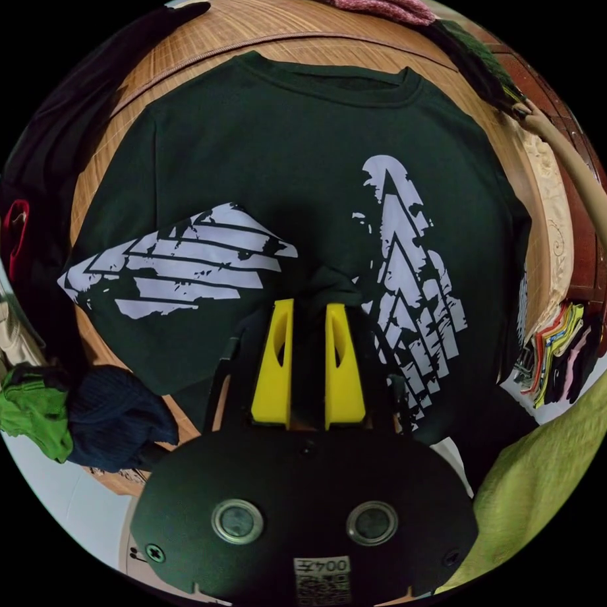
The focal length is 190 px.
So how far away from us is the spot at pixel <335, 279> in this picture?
191 millimeters, roughly.
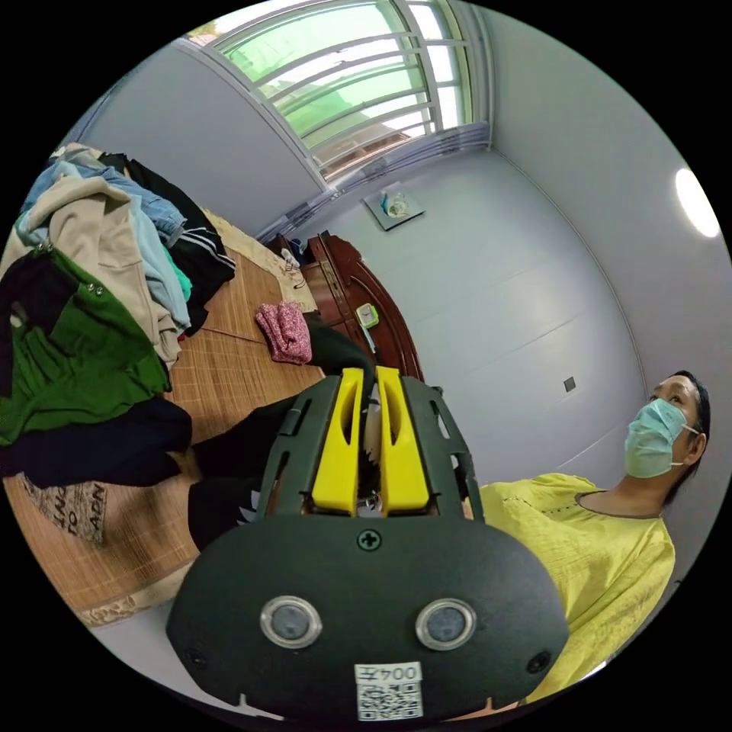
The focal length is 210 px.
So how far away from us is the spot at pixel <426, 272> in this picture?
1723 millimeters, roughly.
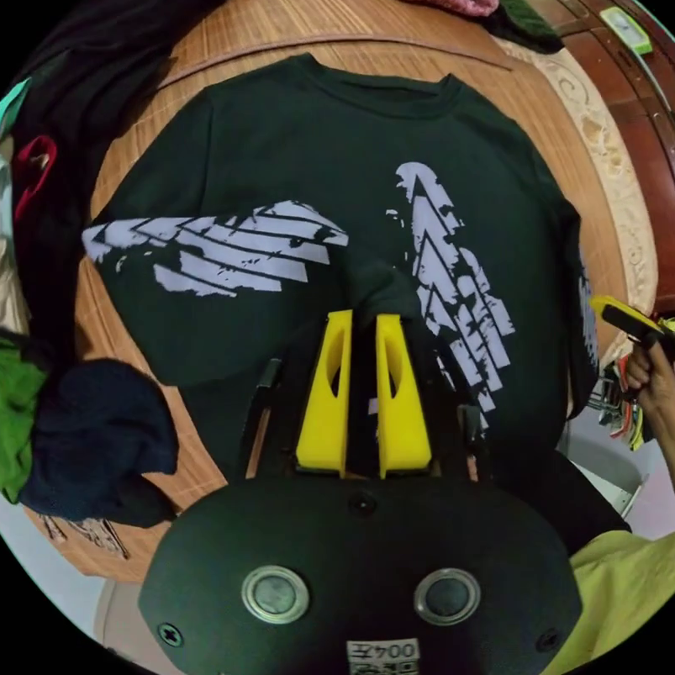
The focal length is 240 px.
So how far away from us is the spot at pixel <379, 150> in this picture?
230 millimeters, roughly.
